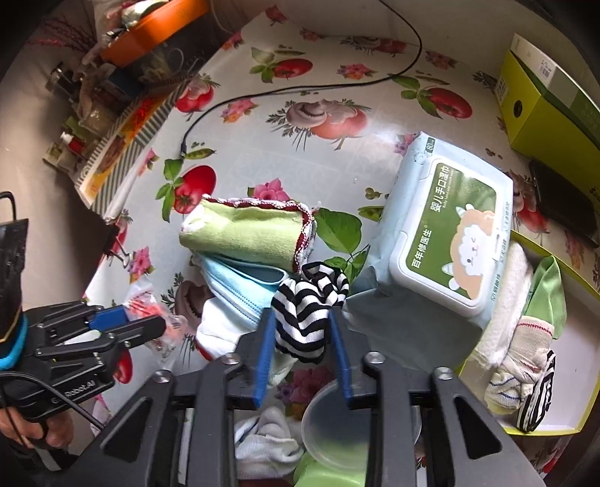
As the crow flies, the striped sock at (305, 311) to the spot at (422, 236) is 8 centimetres.
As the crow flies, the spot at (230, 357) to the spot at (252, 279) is 9 centimetres.
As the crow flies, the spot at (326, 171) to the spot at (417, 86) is 20 centimetres.
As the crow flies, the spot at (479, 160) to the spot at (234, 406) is 21 centimetres.
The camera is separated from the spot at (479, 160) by 12 centimetres.
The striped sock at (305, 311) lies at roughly 12 centimetres from the camera.
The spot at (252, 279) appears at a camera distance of 17 centimetres.
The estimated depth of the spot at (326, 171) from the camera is 21 centimetres.
